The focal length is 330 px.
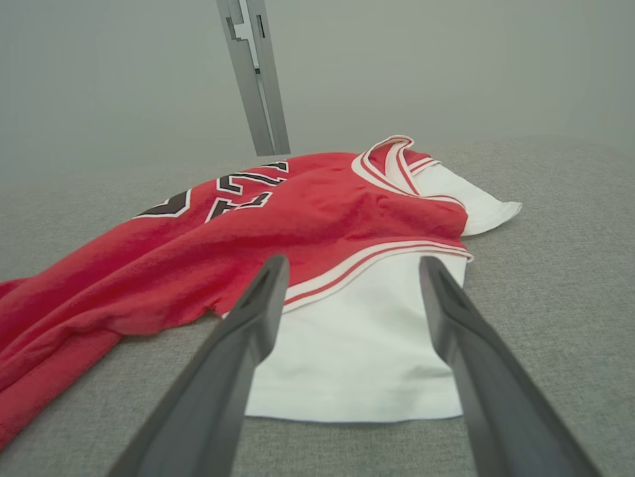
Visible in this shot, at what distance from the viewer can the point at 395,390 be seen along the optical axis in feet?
0.511

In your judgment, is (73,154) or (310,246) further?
(73,154)

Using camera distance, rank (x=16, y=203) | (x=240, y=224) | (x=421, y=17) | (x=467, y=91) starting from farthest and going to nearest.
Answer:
(x=467, y=91) → (x=421, y=17) → (x=16, y=203) → (x=240, y=224)

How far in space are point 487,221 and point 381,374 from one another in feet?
0.501

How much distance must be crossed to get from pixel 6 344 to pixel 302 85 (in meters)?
0.594

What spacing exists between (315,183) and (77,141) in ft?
2.393

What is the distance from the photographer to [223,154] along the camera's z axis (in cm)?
73.5

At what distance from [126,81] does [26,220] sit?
43.3cm

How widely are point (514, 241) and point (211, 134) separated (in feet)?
2.115

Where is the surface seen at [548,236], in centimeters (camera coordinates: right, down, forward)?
(17.5, -0.1, 23.4)

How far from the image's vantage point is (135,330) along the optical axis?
7.82 inches

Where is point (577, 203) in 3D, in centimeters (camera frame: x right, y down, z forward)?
(22.7, -3.1, 26.5)

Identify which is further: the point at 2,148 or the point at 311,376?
the point at 2,148

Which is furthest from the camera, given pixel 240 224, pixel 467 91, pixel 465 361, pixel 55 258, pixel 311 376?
pixel 467 91

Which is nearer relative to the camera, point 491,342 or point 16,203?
point 491,342

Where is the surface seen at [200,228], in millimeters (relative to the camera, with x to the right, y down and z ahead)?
(-75, -6, 215)

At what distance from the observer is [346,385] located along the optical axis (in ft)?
0.526

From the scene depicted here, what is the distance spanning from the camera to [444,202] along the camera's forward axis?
23.4 centimetres

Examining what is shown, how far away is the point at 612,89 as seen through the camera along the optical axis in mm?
596

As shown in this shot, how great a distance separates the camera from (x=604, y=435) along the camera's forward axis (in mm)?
135

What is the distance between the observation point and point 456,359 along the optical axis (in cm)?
7.5

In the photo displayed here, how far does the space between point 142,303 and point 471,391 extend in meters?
0.190

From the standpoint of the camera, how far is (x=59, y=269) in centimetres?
20.2
